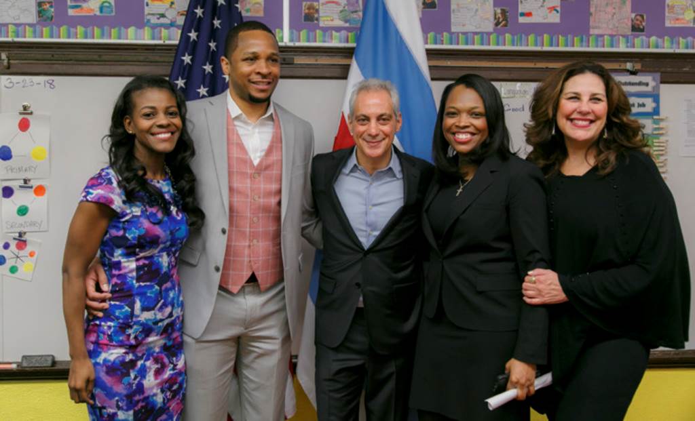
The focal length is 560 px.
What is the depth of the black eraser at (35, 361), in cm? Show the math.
Edge pixels: (20, 361), (55, 361)
Physical size ≈ 16.7 cm
Apparent size = 55 − 20 = 35 px
Distance = focal length × physical size ÷ apparent size = 560 × 16.7 ÷ 35 = 267.2 cm
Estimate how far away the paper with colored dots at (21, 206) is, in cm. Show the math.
Edge pixels: (23, 179), (23, 232)
Physical size ≈ 24.1 cm
Apparent size = 232 − 179 = 53 px
Distance = focal length × physical size ÷ apparent size = 560 × 24.1 ÷ 53 = 254.6 cm
